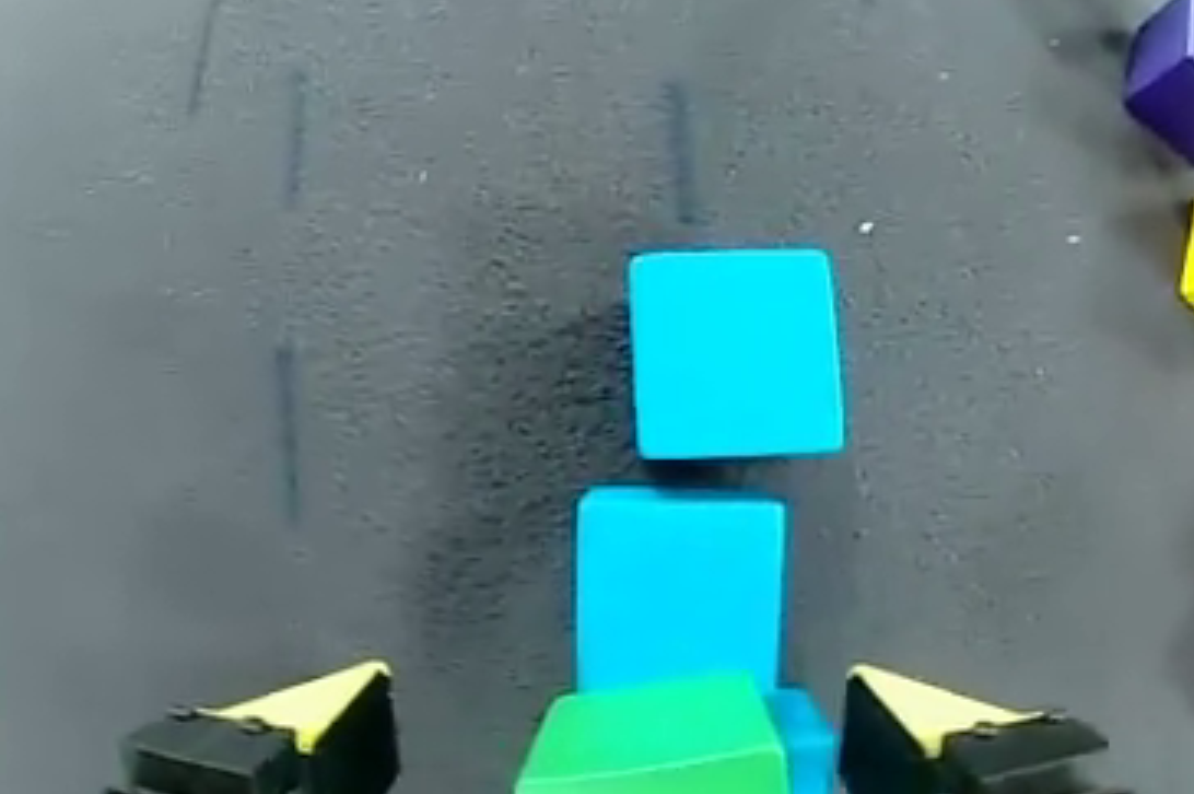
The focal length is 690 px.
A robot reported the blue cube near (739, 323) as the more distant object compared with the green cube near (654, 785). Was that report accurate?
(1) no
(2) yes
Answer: 2
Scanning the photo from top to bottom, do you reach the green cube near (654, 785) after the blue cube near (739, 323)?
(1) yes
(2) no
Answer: 1
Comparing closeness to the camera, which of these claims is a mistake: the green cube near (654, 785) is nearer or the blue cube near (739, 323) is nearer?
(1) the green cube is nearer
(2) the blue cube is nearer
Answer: 2
